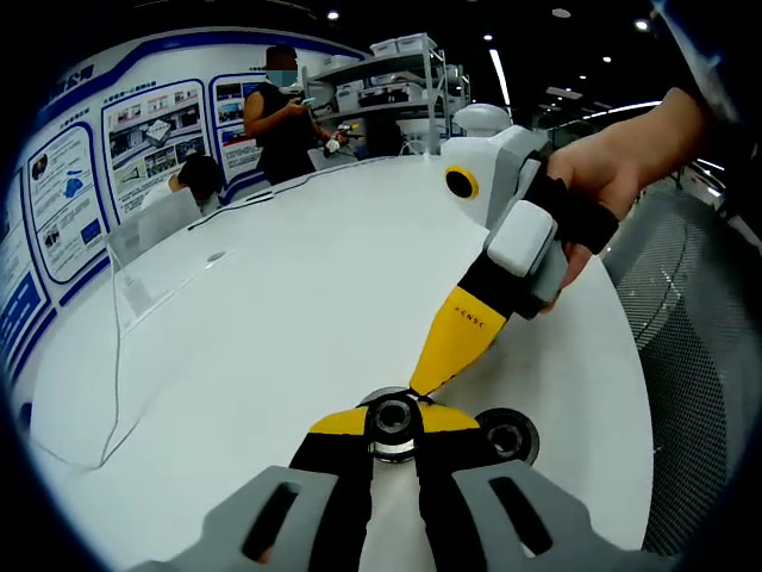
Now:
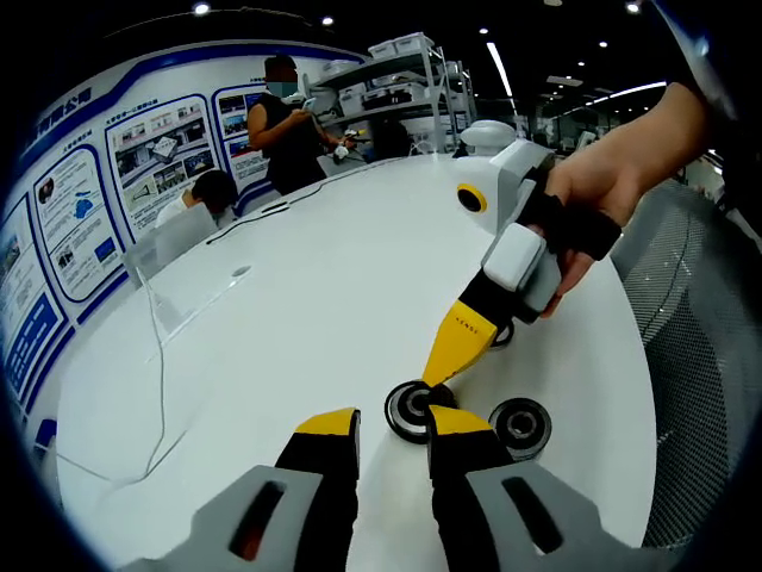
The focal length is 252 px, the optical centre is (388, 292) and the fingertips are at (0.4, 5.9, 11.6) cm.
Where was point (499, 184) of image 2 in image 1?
[497, 165]
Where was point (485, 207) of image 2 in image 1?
[476, 193]
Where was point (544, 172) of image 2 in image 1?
[544, 157]
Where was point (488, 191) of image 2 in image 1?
[483, 174]
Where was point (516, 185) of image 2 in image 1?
[517, 166]
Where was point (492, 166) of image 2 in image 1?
[490, 145]
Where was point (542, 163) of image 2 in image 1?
[542, 149]
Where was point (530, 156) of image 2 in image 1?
[530, 141]
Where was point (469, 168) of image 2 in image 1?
[464, 149]
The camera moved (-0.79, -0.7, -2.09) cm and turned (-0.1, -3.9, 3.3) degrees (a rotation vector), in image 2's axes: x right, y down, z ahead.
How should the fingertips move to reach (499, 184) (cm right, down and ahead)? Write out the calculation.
Same point in image 1: (497, 165)
Lens distortion: too large to triangulate
Depth by eye ≈ 14.5 cm
Right of the camera ≈ 7.3 cm
Down from the camera ≈ -7.2 cm
From the fingertips = (right, down, depth) − fingertips = (7.3, -7.2, 14.5) − (0.4, 5.9, 11.6) = (6.9, -13.1, 2.9) cm
Is that point where the fingertips would close? no
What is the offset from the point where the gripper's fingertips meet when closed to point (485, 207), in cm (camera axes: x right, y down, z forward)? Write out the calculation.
Same point in image 1: (476, 193)
Lens distortion: too large to triangulate
Depth by eye ≈ 17.5 cm
Right of the camera ≈ 7.4 cm
Down from the camera ≈ -6.4 cm
From the fingertips = (right, down, depth) − fingertips = (7.4, -6.4, 17.5) − (0.4, 5.9, 11.6) = (7.0, -12.3, 5.9) cm
Is that point where the fingertips would close? no
